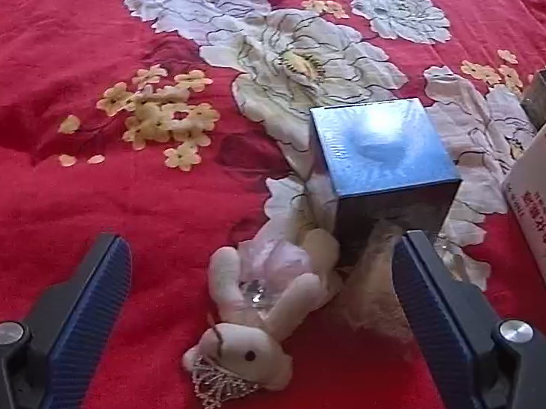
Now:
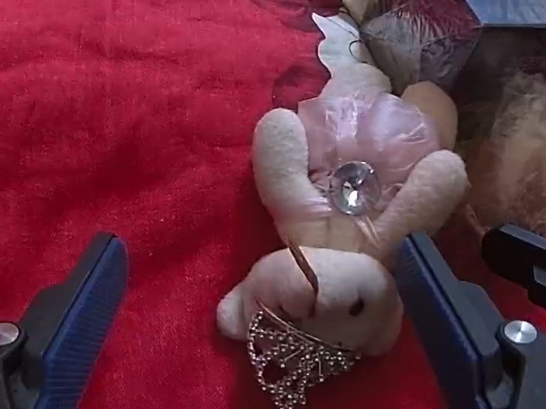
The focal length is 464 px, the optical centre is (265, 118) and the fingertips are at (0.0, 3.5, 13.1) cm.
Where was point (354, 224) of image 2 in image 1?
[256, 313]
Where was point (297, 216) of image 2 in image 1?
[229, 307]
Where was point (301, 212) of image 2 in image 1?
[231, 305]
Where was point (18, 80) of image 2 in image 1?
[78, 224]
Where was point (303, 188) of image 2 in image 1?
[233, 292]
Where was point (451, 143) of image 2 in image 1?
[327, 267]
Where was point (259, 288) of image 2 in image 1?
[202, 344]
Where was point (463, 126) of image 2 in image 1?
[343, 255]
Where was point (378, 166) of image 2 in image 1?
[272, 281]
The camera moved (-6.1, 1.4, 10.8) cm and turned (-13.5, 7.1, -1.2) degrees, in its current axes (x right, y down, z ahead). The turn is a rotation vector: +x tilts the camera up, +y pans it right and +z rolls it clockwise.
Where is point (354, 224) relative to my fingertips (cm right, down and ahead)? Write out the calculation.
Match in image 1: (256, 313)
Lens distortion: noticeable, but triangulation still works here
With the camera's turn undone = (256, 313) rotated by (13.5, -7.1, 1.2) degrees = (198, 194)
Parallax in x = 198 - 354 = -156 px
Pixels from centre = 198 - 265 = -67 px
Depth = (focal length * move right - pixels from centre * move ahead) / parallax = (464 * (-6.1) - (-67) * 10.8) / (-156) = (-2830.4 - (-723.6)) / (-156) = -2106.8 / (-156) = 13.5 cm
Right of the camera: about 2.7 cm
Down from the camera: about 3.2 cm
Offset = (right, down, depth) - fingertips = (2.7, 3.2, 13.5) - (0.0, 3.5, 13.1) = (2.7, -0.3, 0.4) cm
Between the fingers? maybe
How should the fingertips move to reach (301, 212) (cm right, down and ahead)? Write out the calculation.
Match in image 1: (231, 305)
Lens distortion: noticeable, but triangulation still works here
With the camera's turn undone = (231, 305) rotated by (13.5, -7.1, 1.2) degrees = (173, 188)
Parallax in x = 173 - 301 = -128 px
Pixels from centre = 173 - 265 = -92 px
Depth = (focal length * move right - pixels from centre * move ahead) / parallax = (464 * (-6.1) - (-92) * 10.8) / (-128) = (-2830.4 - (-993.6)) / (-128) = -1836.8 / (-128) = 14.3 cm
Right of the camera = (x - centre x) * depth / focal length = (301 - 265) * 14.3 / 464 = 1.1 cm
Down from the camera = (y - centre y) * depth / focal length = (212 - 118) * 14.3 / 464 = 2.9 cm
Offset = (right, down, depth) - fingertips = (1.1, 2.9, 14.3) - (0.0, 3.5, 13.1) = (1.1, -0.6, 1.2) cm
Between the fingers? maybe
